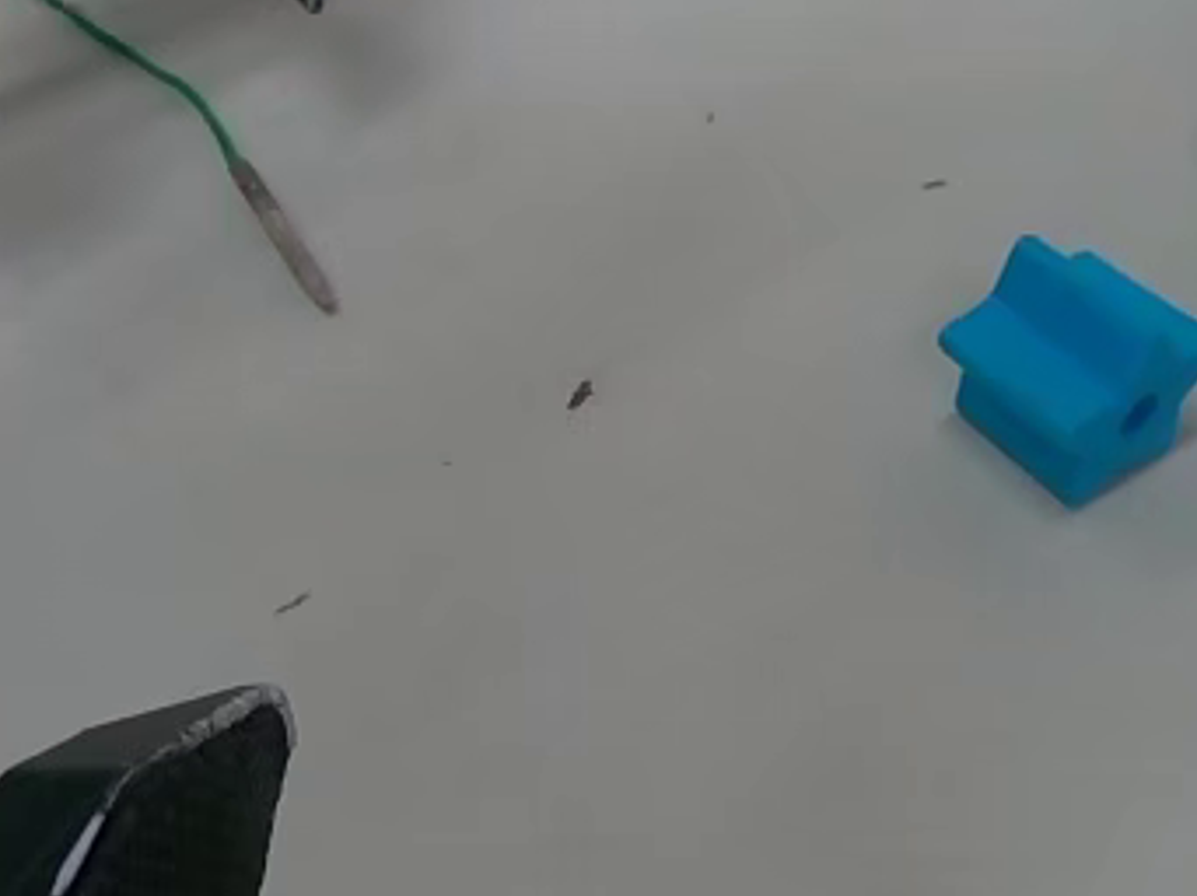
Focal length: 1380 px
breadth of the blue block located at (1086, 365)	3.6 centimetres
estimated depth of the blue block located at (1086, 365)	20.5 centimetres
